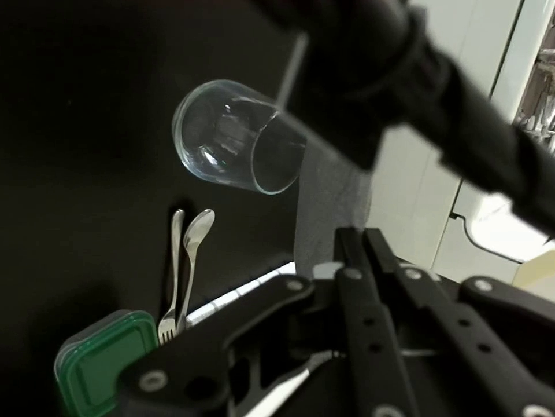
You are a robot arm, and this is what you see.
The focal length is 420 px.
Work out whether the spot at (197,273) or the spot at (197,138) is the more distant one.
spot at (197,273)
Work out whether the spot at (68,374) or the spot at (136,244) is the more distant one.
spot at (136,244)
distance from the spot at (68,374) to the spot at (197,138)? Answer in inches. Leave out the unit.
8.6
Find the depth of the spot at (177,103). Answer in inches. Leave out the unit.
14.6
How far is the spot at (185,65) from me, looking through this camera? Answer in inches. Leave out the unit.
14.3
Quick sanity check: the spot at (252,103) more than 7 inches out from the camera? Return a boolean.
true
How distant is the spot at (185,65) from the spot at (197,273)? Answer in inches. Leave out the unit.
8.6
